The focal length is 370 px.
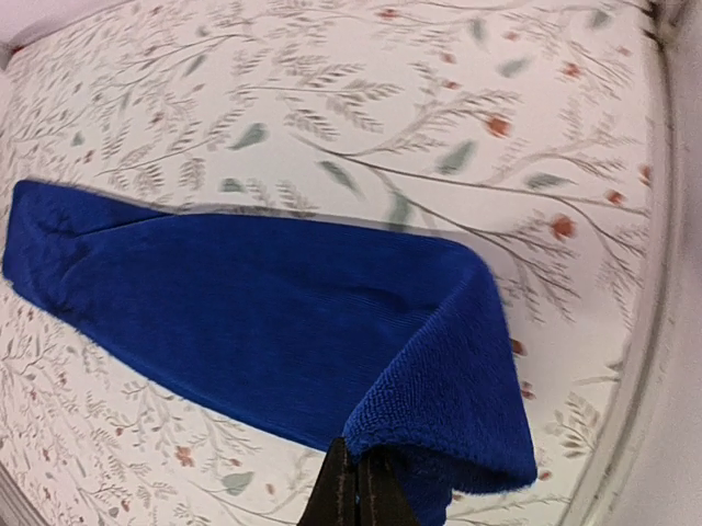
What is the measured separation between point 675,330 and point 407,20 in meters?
0.277

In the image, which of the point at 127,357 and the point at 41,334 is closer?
the point at 127,357

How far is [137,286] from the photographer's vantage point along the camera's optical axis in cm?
26.7

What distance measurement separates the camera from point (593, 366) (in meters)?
0.176

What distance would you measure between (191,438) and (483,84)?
1.061ft

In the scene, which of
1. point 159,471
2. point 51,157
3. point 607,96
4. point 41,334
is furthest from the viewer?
point 51,157

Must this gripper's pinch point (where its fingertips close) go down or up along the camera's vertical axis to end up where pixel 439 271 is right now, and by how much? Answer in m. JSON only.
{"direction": "up", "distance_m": 0.046}

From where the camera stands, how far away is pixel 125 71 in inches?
12.93

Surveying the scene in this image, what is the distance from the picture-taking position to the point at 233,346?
9.28 inches

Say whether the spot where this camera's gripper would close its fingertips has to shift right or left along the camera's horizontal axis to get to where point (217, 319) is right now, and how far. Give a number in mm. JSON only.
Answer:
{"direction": "left", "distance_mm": 94}

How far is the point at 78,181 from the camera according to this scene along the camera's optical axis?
0.322 meters

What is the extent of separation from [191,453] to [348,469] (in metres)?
0.226

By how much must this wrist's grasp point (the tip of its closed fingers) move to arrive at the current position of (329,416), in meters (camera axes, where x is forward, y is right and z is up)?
(0.118, -0.015, -0.042)

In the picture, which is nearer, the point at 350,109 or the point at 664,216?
the point at 664,216

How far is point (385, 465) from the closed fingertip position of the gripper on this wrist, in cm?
2.0

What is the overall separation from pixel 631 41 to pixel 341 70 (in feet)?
0.730

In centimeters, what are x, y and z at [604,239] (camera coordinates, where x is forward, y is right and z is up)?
(18.4, 14.7, 1.2)

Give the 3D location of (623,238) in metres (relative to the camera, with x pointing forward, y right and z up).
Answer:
(0.181, 0.159, 0.013)

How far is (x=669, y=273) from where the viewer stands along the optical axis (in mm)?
168

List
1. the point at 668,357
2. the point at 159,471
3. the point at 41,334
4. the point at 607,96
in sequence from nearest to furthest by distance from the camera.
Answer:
1. the point at 668,357
2. the point at 607,96
3. the point at 159,471
4. the point at 41,334

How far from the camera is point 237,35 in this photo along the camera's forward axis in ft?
0.931

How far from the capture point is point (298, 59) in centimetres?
25.9

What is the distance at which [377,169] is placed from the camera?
9.00 inches

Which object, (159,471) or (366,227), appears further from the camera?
(159,471)

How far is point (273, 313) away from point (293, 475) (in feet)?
0.356

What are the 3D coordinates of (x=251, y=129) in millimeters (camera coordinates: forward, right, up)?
(261, -75, 97)

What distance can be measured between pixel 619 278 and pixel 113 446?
0.412 metres
